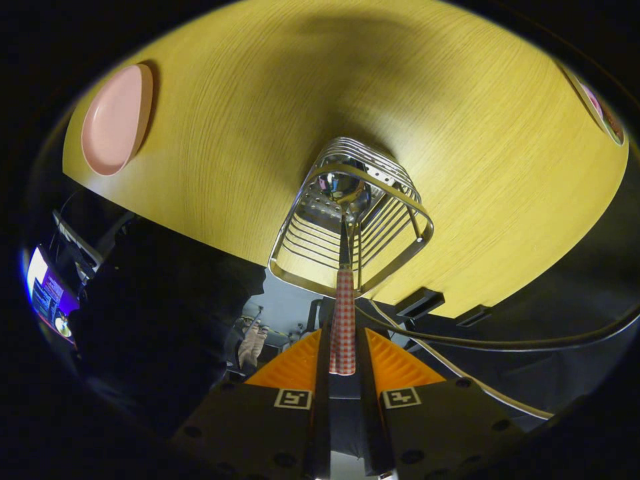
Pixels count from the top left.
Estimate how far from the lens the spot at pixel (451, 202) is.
about 196 mm
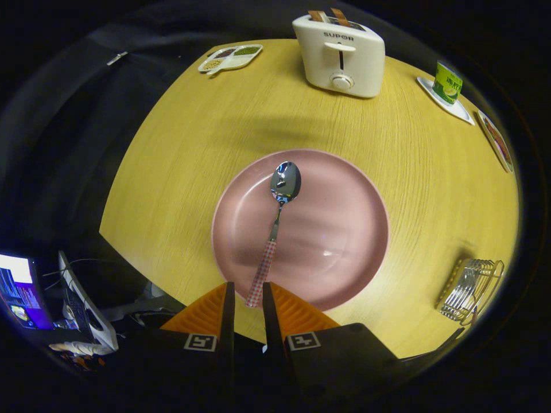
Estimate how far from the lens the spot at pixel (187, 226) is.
about 269 mm
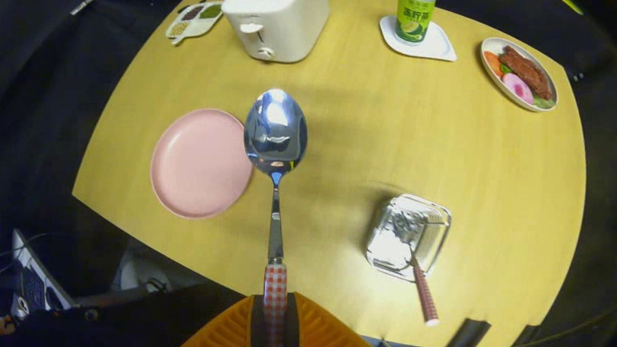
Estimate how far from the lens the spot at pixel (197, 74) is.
about 512 mm
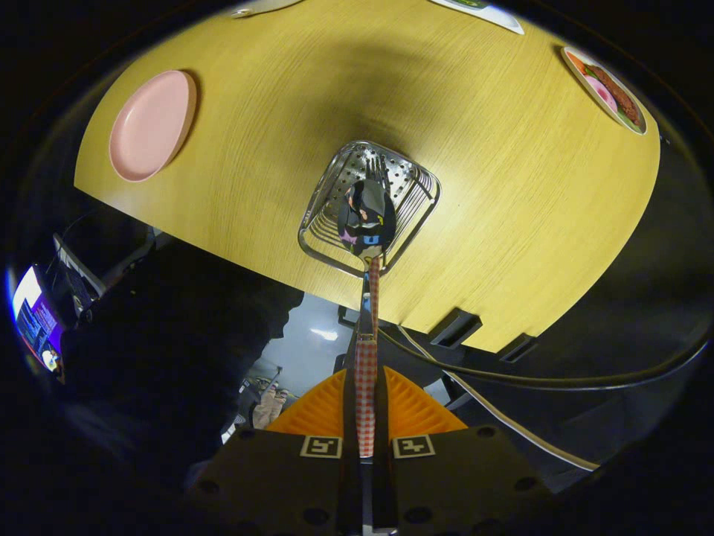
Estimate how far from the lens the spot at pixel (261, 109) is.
about 194 mm
